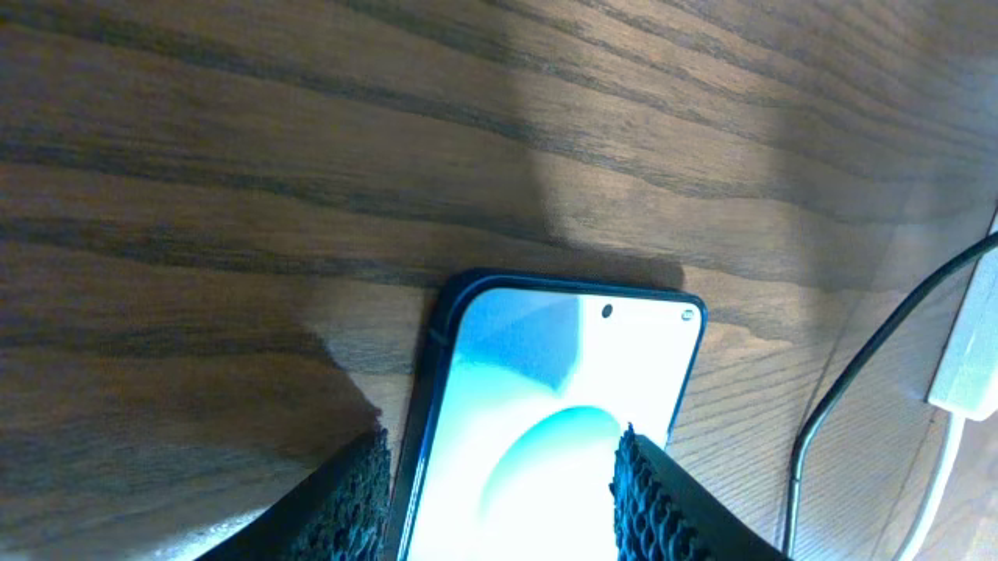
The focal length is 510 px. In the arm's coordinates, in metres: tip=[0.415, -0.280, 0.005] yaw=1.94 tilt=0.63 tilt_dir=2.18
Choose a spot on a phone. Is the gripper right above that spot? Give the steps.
Phone: at (555, 365)
Spot straight below the gripper: (478, 442)
Error right in the picture ≈ 0.019 m
Error up in the picture ≈ 0.012 m
Picture right, in the arm's axes = (cos(yaw), sin(yaw)) = (cos(1.94), sin(1.94)) = (-0.361, 0.933)
Picture up, in the arm's axes = (-sin(yaw), cos(yaw)) = (-0.933, -0.361)
Move = error right × picture right + error up × picture up = 0.019 × (-0.361, 0.933) + 0.012 × (-0.933, -0.361) = (-0.018, 0.013) m
Target = tip + move = (0.415, -0.280) + (-0.018, 0.013) = (0.397, -0.267) m
Length of the move = √((-0.018)² + 0.013²) = 0.022 m
Lined up (within 0.02 m)? 0.022 ≥ 0.02, so no
